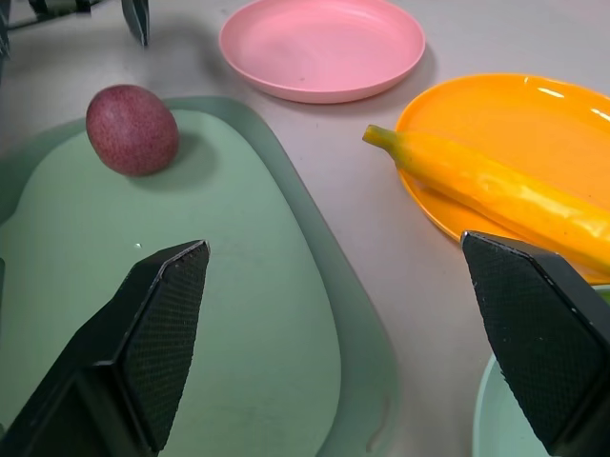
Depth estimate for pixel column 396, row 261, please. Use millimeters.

228 mm

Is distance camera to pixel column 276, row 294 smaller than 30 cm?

yes

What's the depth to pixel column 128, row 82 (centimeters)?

34.9 cm

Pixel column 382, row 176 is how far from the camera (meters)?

0.270 m

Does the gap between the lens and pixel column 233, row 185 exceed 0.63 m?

no

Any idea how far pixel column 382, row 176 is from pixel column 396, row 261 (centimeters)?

7.1 cm

